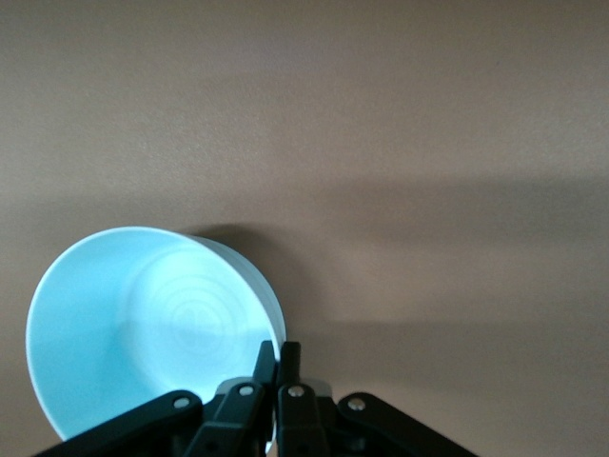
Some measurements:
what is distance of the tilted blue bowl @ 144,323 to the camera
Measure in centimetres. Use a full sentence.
As far as I can tell, the tilted blue bowl @ 144,323 is 18.8 centimeters from the camera.
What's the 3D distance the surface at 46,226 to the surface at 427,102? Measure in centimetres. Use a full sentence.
Measured in 3D, the distance from the surface at 46,226 to the surface at 427,102 is 20.9 centimeters.
